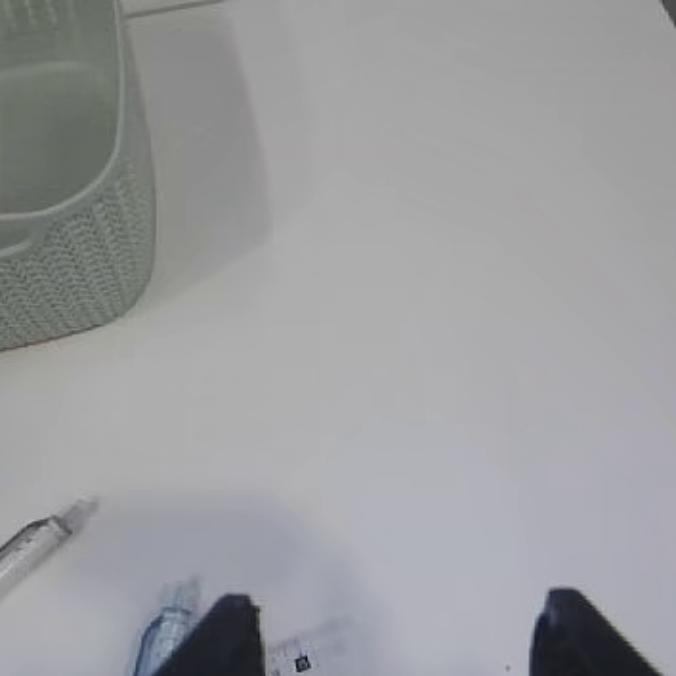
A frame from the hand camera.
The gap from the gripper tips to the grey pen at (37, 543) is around 11.2 inches.
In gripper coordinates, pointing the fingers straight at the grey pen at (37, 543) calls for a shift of 5.3 inches left and 4.8 inches down.
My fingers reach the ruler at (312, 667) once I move 1.0 inches left, 6.1 inches down and 7.2 inches forward.
